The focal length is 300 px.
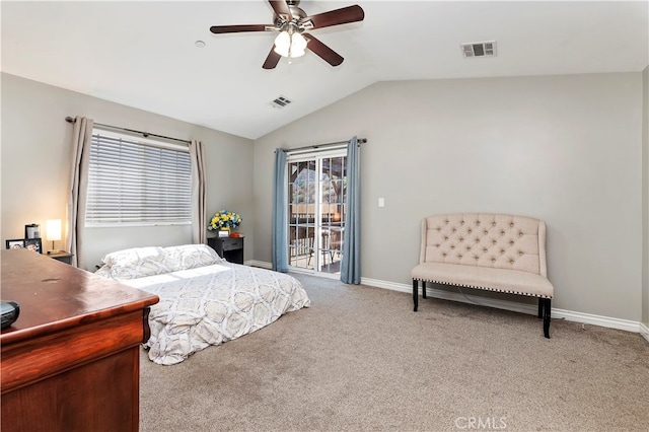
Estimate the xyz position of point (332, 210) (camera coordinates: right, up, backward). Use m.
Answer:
(0.12, 0.09, -4.81)

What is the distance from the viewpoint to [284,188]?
5172mm

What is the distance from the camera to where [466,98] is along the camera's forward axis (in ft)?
11.8

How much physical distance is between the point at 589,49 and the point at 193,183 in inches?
192

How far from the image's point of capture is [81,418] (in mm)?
722

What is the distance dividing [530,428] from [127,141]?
4.85m

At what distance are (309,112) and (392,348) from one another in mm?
3803

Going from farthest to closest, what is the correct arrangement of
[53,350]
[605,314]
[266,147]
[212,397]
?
[266,147] > [605,314] > [212,397] > [53,350]

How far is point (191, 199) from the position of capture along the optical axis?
458 cm

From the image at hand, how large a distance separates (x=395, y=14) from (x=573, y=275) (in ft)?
10.3

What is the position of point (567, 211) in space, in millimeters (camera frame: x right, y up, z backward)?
(2542, 48, -3096)

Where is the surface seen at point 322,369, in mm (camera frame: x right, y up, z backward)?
(-11, -1100, -2117)

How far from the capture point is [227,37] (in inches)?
114

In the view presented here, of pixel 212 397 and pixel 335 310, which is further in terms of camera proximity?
pixel 335 310

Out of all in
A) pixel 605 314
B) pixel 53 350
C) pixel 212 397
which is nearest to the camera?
pixel 53 350

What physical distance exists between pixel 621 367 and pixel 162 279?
4.00m

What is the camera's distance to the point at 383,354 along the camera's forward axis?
2.34 m

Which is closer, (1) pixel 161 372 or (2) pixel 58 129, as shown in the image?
(1) pixel 161 372

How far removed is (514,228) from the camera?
10.6 ft

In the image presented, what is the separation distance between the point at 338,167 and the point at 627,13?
3333mm

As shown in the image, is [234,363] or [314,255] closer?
[234,363]

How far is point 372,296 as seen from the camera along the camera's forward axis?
3824 mm

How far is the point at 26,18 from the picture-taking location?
7.84 ft
